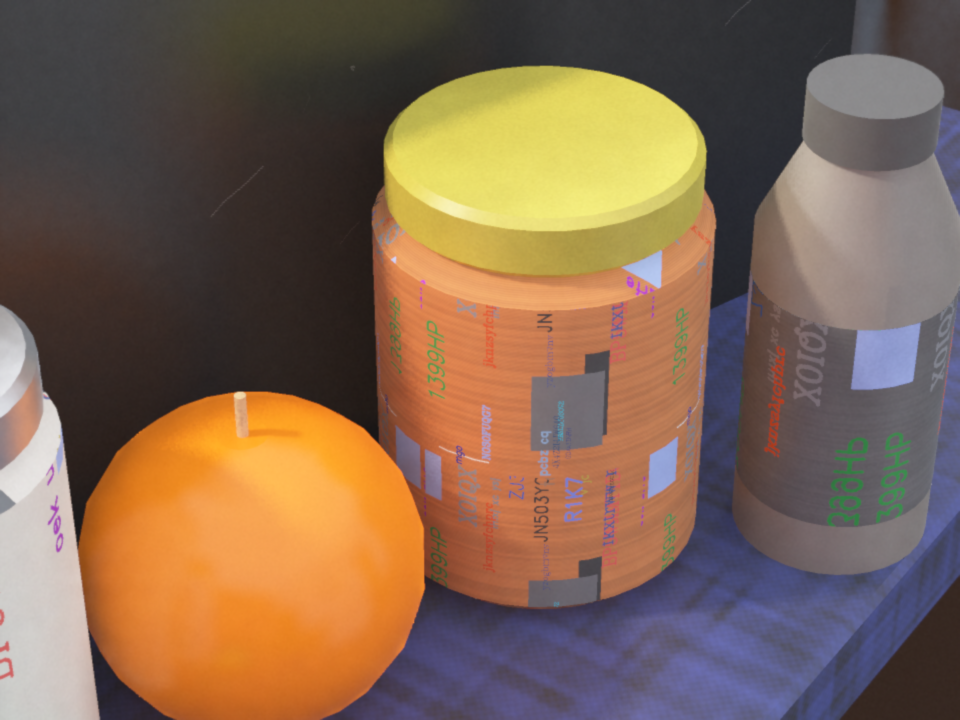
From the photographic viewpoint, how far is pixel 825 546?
0.555 meters

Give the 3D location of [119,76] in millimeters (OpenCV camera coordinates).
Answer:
(-77, -60, 491)

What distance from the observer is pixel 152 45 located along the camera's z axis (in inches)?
19.38

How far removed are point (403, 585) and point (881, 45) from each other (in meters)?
1.707

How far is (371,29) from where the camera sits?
0.528 meters

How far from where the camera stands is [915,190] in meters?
0.510

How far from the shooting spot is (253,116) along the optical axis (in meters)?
0.518

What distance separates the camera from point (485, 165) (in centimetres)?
50.4

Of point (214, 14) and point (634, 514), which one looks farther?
point (634, 514)

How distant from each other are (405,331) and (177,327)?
2.23 inches

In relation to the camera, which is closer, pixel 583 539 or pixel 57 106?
pixel 57 106

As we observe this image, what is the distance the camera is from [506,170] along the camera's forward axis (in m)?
0.502

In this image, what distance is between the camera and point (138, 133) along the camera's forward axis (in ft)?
1.643

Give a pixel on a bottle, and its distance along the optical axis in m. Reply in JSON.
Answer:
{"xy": [849, 325], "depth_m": 0.518}

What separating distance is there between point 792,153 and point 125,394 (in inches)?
8.35

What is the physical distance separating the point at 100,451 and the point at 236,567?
0.078 m

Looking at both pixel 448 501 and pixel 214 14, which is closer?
pixel 214 14

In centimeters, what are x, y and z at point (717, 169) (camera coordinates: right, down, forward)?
(6.4, -5.2, 62.7)
